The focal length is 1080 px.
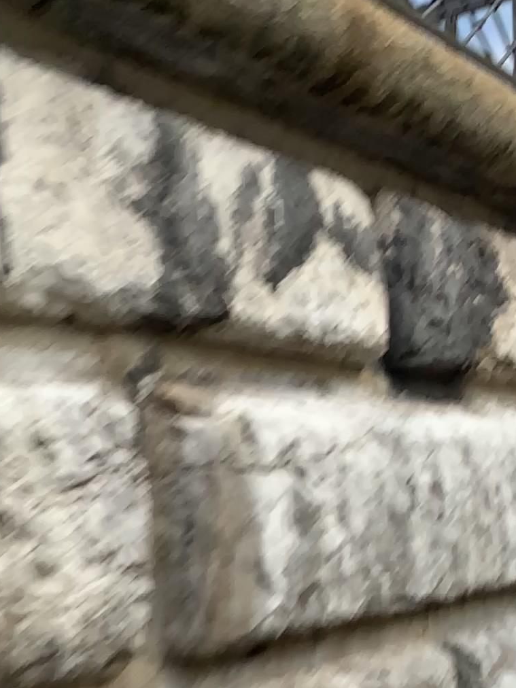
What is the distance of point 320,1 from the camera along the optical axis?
1652mm

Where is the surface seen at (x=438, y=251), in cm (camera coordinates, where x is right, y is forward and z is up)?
(35, 211, 18)

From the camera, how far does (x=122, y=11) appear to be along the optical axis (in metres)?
1.45

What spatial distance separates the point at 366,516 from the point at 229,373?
0.32m

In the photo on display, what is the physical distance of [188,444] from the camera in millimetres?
1421

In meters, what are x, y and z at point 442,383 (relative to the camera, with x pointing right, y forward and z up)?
(0.36, 2.10, -0.08)

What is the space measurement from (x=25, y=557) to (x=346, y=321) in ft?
2.59

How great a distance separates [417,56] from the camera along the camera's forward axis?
1.88 meters

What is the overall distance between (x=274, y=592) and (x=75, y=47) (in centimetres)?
81

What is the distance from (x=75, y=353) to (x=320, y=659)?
0.63 metres

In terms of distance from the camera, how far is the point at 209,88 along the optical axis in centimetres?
171

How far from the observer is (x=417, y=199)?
2.16 metres

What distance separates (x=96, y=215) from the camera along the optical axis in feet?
4.56

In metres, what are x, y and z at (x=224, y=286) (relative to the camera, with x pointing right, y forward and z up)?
(-0.05, 1.57, 0.08)

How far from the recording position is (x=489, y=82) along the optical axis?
82.2 inches

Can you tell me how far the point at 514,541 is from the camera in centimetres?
219
